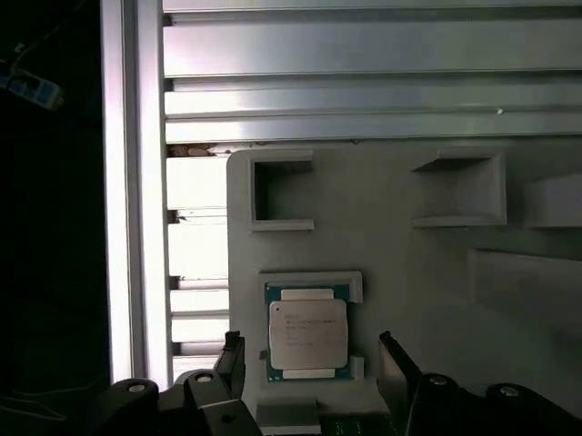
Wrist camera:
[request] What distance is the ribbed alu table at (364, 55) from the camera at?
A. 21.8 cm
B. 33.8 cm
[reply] A
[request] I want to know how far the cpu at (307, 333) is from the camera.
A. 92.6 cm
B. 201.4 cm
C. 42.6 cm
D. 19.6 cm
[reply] D
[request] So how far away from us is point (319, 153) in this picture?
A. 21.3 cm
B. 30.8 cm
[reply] A
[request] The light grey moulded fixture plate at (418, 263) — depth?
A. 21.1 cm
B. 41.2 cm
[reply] A
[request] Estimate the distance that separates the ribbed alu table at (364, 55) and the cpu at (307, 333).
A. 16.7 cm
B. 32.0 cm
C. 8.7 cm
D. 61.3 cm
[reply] A
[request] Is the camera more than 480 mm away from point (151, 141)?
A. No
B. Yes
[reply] A
